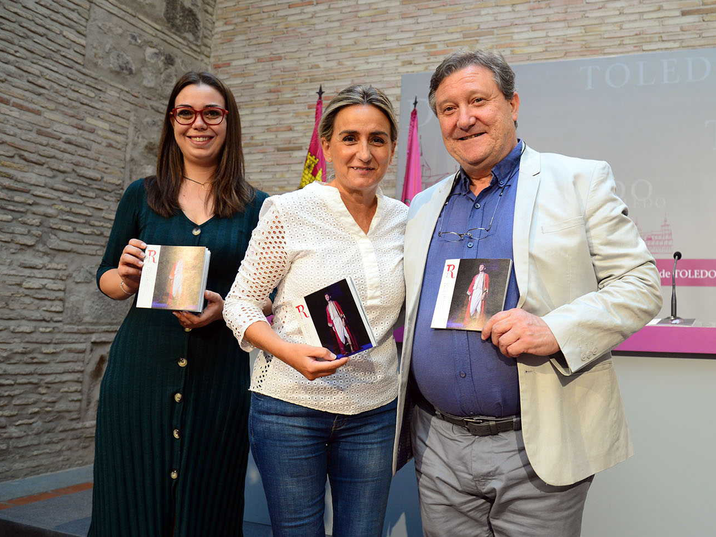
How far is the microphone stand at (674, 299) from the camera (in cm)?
293.7
